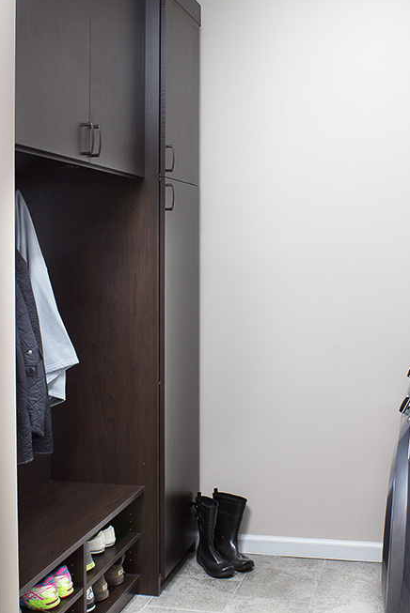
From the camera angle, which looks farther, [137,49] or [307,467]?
[307,467]

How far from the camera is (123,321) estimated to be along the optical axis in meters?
2.69

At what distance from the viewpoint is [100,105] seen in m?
2.25

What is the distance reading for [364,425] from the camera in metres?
2.98

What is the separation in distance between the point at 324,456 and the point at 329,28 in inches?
70.0

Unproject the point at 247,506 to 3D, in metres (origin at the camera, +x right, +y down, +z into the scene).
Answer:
(0.18, 0.86, 3.10)

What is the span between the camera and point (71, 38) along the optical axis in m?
2.04

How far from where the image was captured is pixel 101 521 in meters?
2.36

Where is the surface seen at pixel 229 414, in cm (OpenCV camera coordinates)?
(11, 47, 311)

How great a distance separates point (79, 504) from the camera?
8.28ft

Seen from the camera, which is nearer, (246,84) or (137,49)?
(137,49)

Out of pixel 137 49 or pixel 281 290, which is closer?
pixel 137 49

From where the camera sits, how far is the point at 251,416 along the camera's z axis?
10.1 feet

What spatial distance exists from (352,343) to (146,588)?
4.12 feet

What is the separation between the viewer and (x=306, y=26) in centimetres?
297

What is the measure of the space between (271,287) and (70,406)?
96 cm

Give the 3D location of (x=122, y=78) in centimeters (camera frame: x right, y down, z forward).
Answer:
(-28, -77, 244)

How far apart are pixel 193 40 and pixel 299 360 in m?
1.40

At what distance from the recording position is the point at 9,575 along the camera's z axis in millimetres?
1756

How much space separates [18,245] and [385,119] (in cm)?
160

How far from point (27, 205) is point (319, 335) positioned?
4.21 ft
